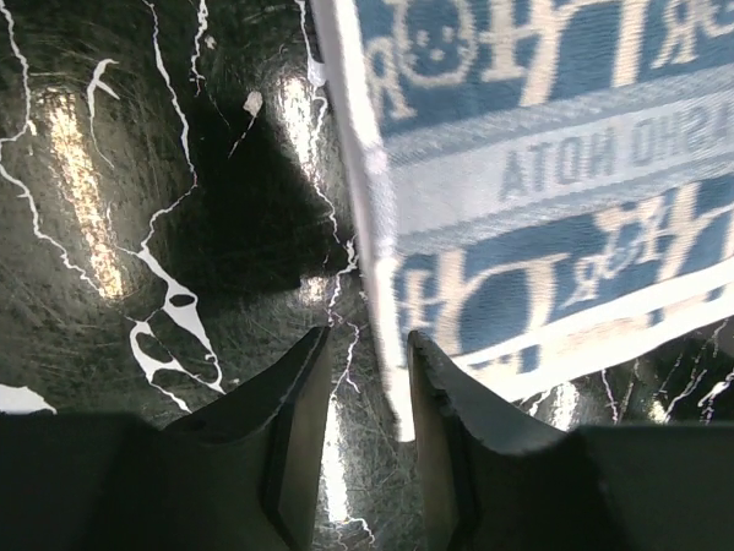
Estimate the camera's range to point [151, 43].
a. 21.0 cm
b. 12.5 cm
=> b. 12.5 cm
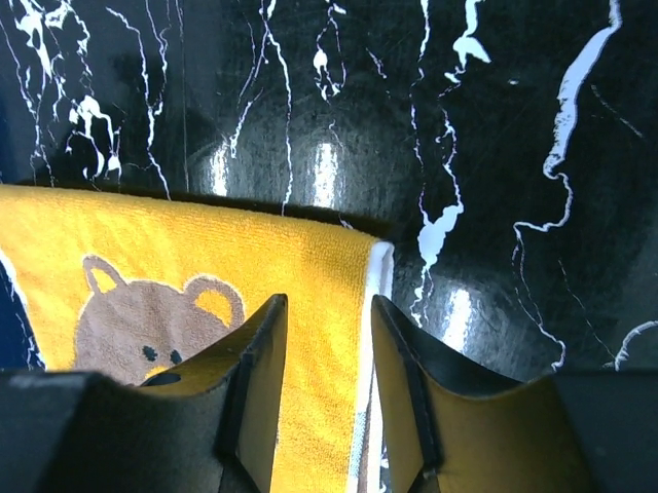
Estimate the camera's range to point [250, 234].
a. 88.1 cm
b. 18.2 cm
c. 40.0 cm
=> b. 18.2 cm
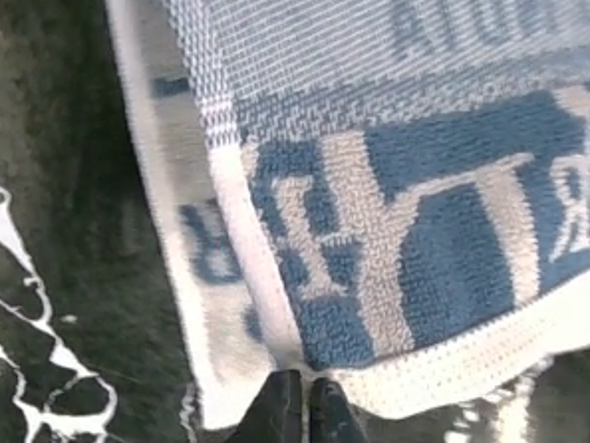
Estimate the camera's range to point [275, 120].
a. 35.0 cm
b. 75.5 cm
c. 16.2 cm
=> c. 16.2 cm
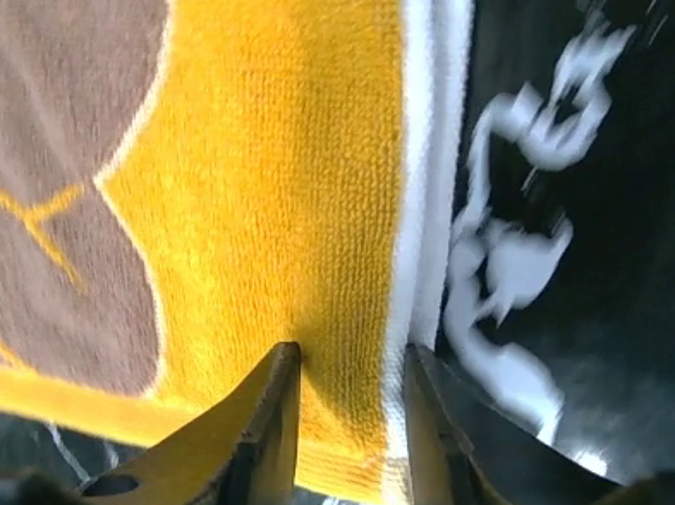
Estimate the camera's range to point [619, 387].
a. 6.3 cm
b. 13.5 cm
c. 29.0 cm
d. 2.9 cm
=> b. 13.5 cm
